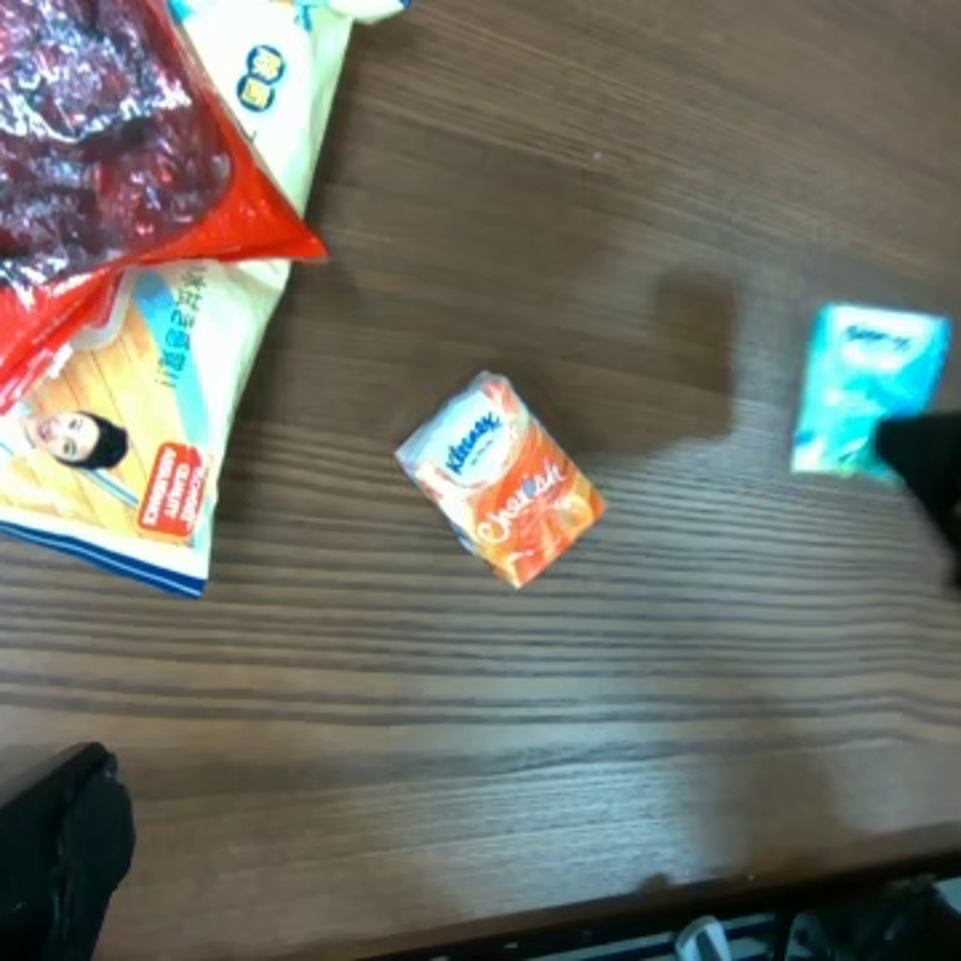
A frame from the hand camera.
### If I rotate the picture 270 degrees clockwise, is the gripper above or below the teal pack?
below

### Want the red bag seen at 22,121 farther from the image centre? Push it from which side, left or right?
right

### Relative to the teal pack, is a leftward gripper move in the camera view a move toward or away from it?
away from

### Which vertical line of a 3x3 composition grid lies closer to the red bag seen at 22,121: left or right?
left

